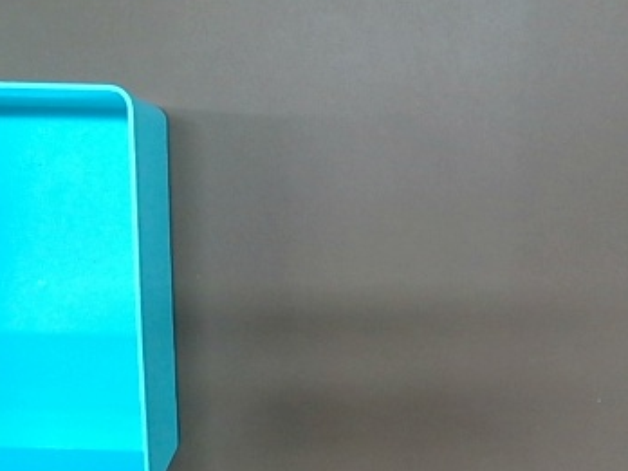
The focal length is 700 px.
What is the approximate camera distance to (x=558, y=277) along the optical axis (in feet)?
1.855

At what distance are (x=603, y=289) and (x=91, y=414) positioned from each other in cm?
45.0

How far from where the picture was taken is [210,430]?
616 millimetres

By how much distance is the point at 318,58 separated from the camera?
0.565 m

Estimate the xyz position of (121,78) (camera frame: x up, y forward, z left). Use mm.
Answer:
(124, 584, 151)

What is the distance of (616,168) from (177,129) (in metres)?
0.356

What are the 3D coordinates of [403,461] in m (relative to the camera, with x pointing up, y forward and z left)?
(-0.199, 0.601, -0.079)

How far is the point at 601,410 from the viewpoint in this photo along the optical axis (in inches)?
22.66

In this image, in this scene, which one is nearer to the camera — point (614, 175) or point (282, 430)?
point (614, 175)

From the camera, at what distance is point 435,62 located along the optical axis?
554 millimetres

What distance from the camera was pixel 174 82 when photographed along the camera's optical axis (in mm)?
580

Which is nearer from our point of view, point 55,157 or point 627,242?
point 627,242

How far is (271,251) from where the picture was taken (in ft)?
1.933

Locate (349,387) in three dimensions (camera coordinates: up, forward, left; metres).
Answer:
(-0.131, 0.597, -0.031)

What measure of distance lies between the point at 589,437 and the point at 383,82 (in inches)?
13.81

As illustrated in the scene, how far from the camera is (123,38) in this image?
58.0 centimetres

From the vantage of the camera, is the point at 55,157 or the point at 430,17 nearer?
the point at 430,17

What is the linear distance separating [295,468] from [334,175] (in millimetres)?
259

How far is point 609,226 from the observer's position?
0.555 m

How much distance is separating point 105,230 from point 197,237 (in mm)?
75

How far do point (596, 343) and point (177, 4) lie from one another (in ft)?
1.439
